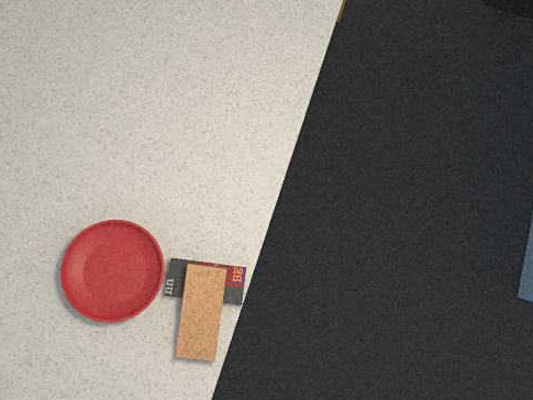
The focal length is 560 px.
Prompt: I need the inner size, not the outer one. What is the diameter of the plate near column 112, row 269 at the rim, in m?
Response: 0.138

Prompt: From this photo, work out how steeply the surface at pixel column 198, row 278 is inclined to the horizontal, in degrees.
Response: 12

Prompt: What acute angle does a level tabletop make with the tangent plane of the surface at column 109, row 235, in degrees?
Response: 23

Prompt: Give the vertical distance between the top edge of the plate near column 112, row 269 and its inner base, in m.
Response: 0.018

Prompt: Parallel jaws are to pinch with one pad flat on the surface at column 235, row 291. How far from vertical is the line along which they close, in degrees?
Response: 0

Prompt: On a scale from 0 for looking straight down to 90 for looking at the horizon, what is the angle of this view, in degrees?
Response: 15

